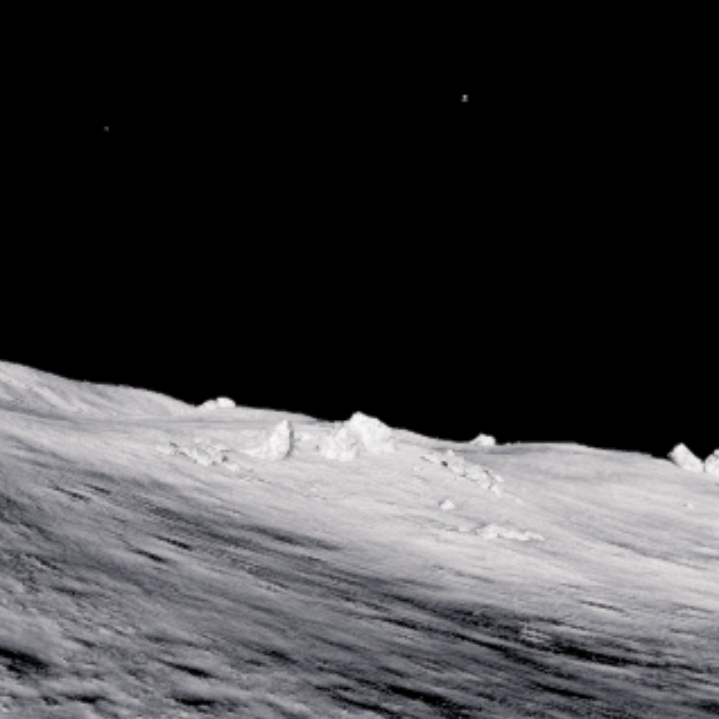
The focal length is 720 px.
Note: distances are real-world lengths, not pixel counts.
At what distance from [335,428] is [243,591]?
99.6 ft

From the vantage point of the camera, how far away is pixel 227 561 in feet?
60.4

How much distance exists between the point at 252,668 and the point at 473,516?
30.5m

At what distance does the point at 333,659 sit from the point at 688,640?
16826 millimetres

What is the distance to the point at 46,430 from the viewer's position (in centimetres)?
3561

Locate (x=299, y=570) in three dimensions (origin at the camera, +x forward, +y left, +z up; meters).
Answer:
(20.45, 1.80, -6.33)

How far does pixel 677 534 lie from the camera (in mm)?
50218

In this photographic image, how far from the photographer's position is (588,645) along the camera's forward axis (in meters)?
20.0

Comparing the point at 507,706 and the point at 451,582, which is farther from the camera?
the point at 451,582

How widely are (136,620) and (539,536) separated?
30437mm

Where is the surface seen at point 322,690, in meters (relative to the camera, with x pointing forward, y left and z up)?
(9.89, 0.55, -4.85)

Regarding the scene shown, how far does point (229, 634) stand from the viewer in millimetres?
11473

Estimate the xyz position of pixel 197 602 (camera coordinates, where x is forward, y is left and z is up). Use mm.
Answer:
(12972, 3088, -4687)

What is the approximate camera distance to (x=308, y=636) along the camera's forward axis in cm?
1285

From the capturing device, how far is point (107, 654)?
8998mm

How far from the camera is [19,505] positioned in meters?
17.7

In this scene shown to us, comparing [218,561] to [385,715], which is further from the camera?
[218,561]

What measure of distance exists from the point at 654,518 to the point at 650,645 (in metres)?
35.4

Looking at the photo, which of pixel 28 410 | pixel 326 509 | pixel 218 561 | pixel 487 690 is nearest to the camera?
pixel 487 690

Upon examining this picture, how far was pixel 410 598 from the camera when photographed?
2089cm

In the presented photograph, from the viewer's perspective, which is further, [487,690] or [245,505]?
[245,505]

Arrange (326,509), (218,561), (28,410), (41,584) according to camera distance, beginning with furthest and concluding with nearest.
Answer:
(28,410) > (326,509) > (218,561) > (41,584)

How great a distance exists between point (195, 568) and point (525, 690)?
7716 millimetres
